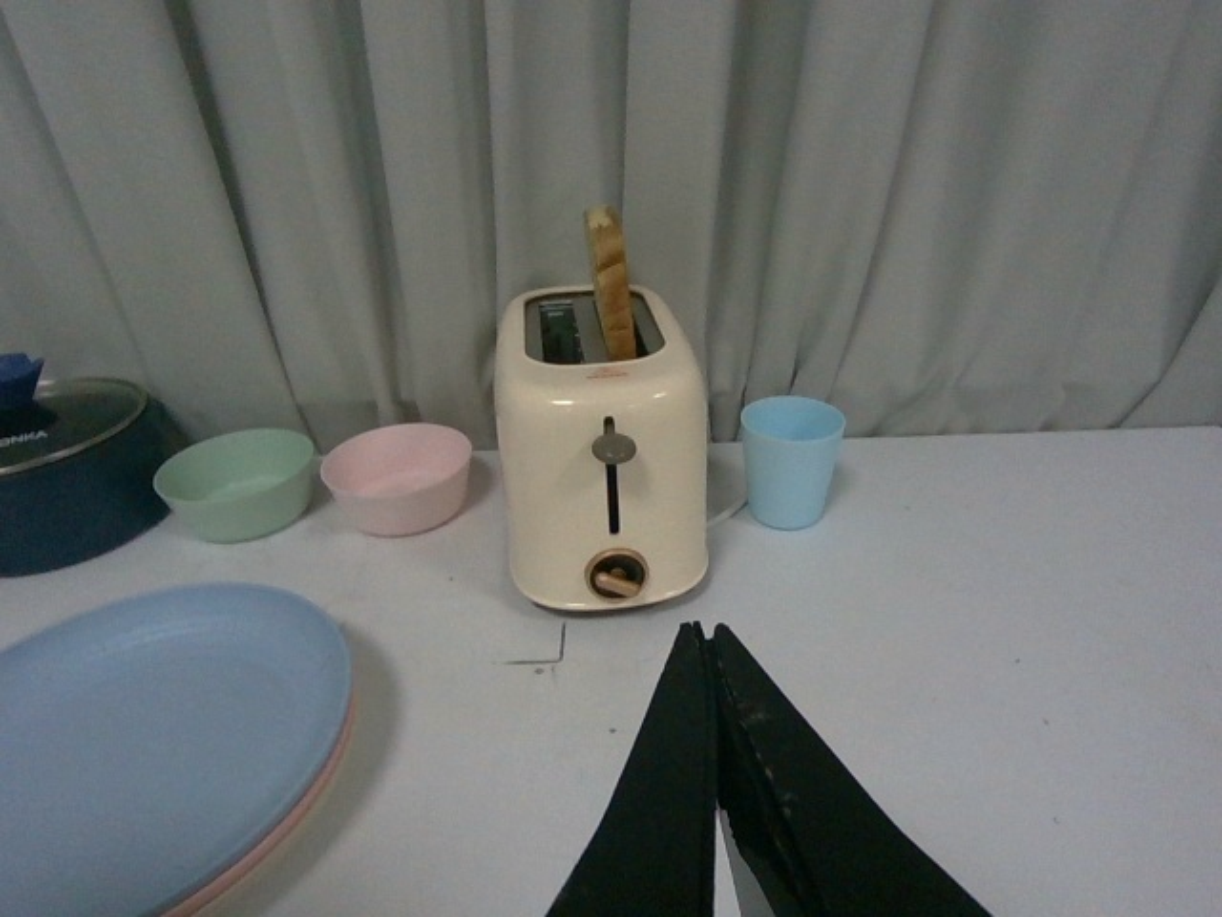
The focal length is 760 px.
[request] What is the depth value of the blue plate (cm)?
[reply] The camera is 42.7 centimeters from the blue plate.
[request] To pick up the pink bowl, how wide is it across (cm)?
[reply] My estimate is 11.2 centimeters.
[request] Which of the pot or the pink bowl is the shorter distance from the camera?
[reply] The pot is the nearer one.
